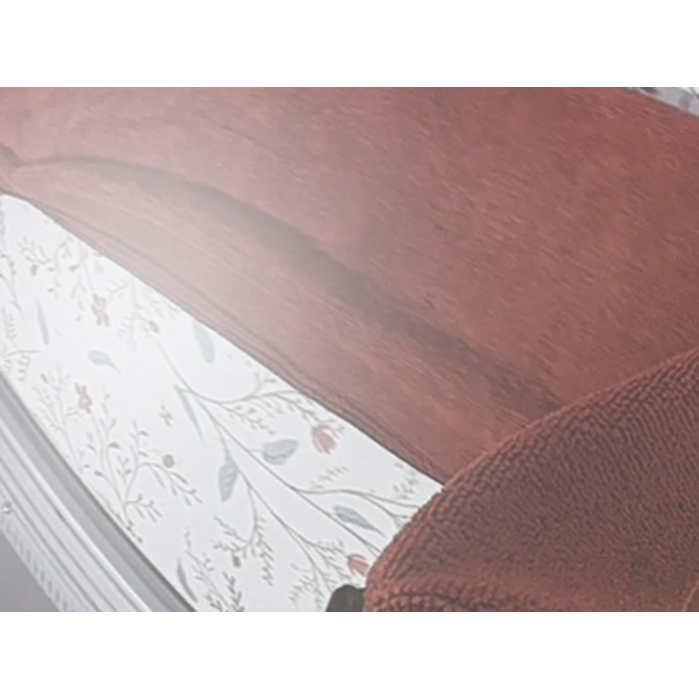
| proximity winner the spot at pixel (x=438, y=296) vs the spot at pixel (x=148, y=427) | the spot at pixel (x=438, y=296) |
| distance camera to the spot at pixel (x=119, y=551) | 40 cm |
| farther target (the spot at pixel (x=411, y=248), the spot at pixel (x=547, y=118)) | the spot at pixel (x=411, y=248) |
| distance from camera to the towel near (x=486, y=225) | 19 cm |
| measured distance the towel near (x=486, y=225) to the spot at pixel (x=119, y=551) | 33 cm |
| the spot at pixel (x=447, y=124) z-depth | 19 cm |
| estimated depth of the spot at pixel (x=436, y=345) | 22 cm |
